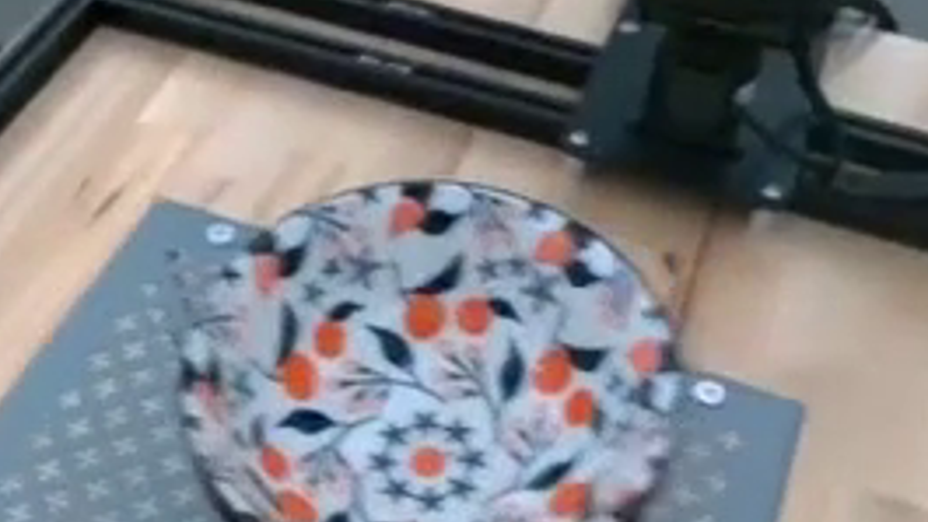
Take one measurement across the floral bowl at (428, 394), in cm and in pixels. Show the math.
Physical span ≈ 11.9 cm
Opposite edges: (197, 461), (653, 300)
Span in pixels = √((653 − 197)² + (461 − 300)²) = 484 px
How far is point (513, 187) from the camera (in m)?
0.63
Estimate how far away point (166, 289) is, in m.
0.38
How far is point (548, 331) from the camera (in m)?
0.32
